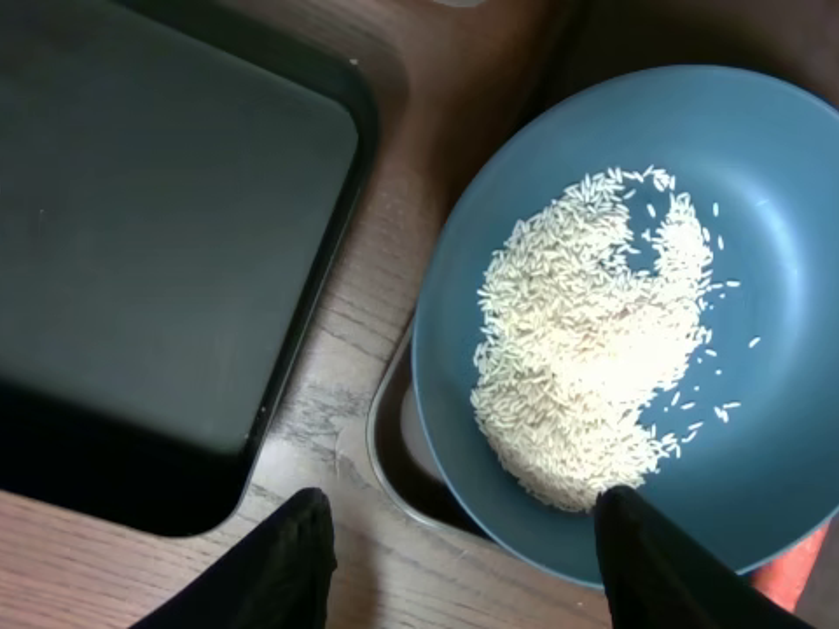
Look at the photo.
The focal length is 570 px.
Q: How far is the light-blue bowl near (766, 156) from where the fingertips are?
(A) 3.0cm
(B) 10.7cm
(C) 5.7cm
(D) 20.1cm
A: D
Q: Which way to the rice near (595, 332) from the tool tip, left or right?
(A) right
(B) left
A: A
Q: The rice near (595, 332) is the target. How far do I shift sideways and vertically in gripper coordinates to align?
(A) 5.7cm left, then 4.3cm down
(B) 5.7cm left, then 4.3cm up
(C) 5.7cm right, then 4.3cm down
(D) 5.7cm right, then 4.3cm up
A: C
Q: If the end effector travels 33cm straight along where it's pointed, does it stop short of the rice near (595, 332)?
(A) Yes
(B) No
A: B
